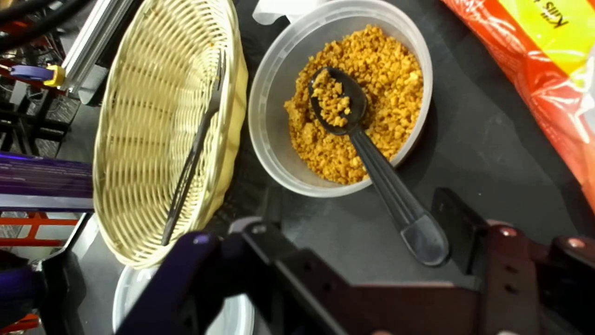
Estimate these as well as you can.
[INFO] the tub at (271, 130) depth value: 0.242 metres.
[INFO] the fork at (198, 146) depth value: 0.277 metres.
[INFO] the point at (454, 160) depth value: 0.197 metres.
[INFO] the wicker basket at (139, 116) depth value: 0.322 metres.
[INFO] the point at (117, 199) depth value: 0.307 metres.
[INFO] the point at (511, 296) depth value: 0.082 metres.
